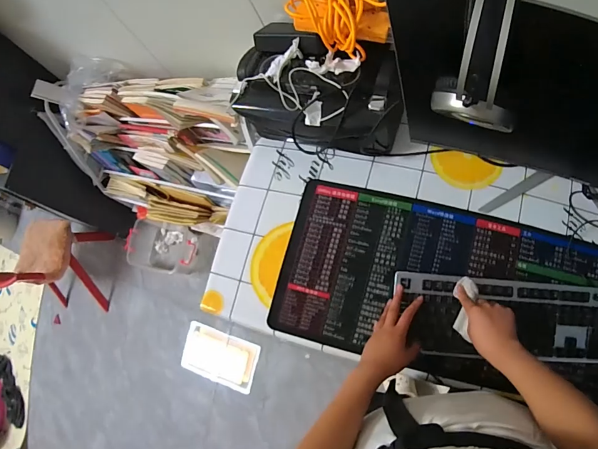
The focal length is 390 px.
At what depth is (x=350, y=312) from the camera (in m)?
0.648

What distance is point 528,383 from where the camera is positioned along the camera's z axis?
38.8 centimetres

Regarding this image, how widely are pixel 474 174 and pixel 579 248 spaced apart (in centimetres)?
23.2

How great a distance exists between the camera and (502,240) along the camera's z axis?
58.7cm

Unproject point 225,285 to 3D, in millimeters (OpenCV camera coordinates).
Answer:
(-146, 116, 742)

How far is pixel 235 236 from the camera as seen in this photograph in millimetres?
762

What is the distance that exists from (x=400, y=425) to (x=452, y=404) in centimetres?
7.0

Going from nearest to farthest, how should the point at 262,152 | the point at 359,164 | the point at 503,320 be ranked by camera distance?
the point at 503,320, the point at 359,164, the point at 262,152

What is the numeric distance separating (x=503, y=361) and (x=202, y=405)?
1.479 meters

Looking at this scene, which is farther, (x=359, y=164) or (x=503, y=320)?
(x=359, y=164)

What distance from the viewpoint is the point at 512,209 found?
59.7 cm

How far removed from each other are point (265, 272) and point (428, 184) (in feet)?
1.114

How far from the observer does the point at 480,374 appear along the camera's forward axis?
56.1cm

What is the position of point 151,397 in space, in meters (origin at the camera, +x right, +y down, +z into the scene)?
(-0.804, 0.859, 1.769)

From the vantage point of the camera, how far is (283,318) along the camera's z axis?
689mm

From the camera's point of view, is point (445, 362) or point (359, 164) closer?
point (445, 362)

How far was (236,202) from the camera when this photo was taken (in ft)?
2.594

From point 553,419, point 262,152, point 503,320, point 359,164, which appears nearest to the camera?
point 553,419

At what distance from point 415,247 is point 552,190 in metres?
0.276

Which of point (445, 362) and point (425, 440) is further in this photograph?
point (445, 362)

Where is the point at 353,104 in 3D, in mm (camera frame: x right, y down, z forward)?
(83, -195, 600)

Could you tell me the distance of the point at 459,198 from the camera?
63.6 cm

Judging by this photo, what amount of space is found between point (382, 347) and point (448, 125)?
0.381m
